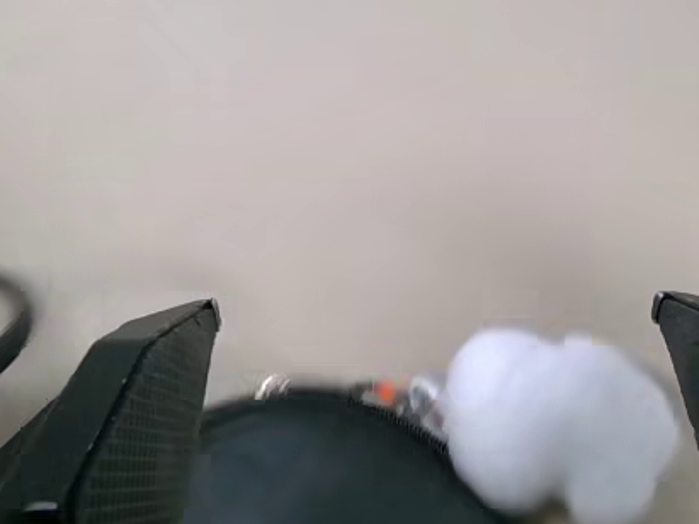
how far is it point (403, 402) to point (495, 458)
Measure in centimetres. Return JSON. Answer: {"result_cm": 5.5}
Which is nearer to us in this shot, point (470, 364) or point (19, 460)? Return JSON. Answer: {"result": "point (19, 460)"}
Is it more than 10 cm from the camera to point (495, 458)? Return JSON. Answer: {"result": true}
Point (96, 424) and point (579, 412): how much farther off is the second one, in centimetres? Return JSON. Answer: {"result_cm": 9.3}
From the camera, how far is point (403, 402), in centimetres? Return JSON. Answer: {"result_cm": 21.6}
